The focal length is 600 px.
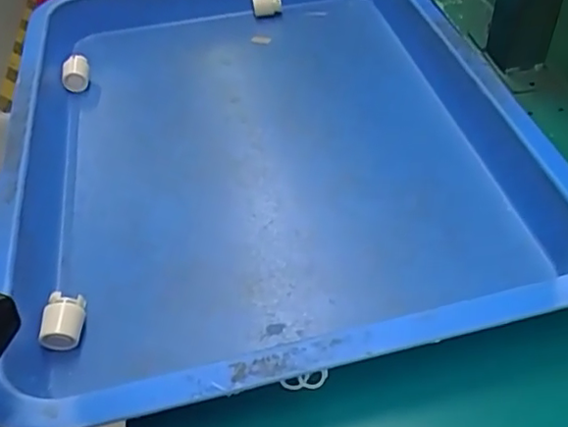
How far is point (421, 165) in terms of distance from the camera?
435mm

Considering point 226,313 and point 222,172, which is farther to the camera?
point 222,172

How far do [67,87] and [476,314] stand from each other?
0.383 m

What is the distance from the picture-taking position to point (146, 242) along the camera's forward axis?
38.5 cm

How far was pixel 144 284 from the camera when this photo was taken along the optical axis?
0.362 m

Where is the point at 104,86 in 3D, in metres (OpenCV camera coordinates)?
(-0.154, -0.109, 0.521)

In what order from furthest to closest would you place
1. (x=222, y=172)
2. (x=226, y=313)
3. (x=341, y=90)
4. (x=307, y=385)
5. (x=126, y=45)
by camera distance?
(x=126, y=45) → (x=341, y=90) → (x=222, y=172) → (x=226, y=313) → (x=307, y=385)

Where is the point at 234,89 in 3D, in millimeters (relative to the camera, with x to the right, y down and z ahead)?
(-40, -101, 489)

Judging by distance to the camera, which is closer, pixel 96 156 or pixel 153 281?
pixel 153 281

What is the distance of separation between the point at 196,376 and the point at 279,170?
0.596 ft

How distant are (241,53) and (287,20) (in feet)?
0.217

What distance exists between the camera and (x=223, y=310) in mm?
341

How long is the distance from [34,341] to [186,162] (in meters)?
0.163

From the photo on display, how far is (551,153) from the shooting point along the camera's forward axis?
0.373 metres

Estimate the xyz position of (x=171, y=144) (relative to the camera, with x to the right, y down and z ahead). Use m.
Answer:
(-0.085, -0.052, 0.459)

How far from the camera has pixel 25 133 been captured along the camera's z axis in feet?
1.389

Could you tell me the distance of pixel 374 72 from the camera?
0.491 metres

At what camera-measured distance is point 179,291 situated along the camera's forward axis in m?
0.355

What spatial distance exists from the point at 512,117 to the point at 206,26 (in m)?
0.313

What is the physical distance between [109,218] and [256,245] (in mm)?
110

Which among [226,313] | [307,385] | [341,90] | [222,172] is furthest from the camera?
[341,90]

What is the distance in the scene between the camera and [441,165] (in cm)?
42.5

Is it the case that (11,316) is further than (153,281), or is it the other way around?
(153,281)
